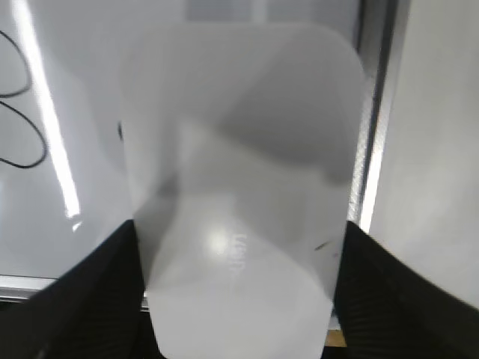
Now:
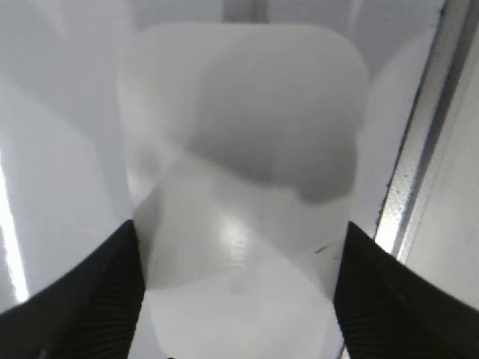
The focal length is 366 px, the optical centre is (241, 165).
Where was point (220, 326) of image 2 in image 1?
out of view
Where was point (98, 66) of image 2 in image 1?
out of view
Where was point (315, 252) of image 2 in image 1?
moved
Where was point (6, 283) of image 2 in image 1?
out of view
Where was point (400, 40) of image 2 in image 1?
out of view
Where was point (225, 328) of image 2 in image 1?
out of view
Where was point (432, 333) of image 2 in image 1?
on the gripper
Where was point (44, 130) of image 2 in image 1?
out of view
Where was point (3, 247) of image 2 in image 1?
out of view
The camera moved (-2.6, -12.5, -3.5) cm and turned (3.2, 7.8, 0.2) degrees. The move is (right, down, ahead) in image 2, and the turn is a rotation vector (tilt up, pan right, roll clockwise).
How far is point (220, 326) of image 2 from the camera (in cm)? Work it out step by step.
Same point in image 1: out of view, so can't triangulate
Depth ≈ 12.4 cm
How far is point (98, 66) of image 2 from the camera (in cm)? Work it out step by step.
Same point in image 1: out of view, so can't triangulate
Depth ≈ 13.3 cm
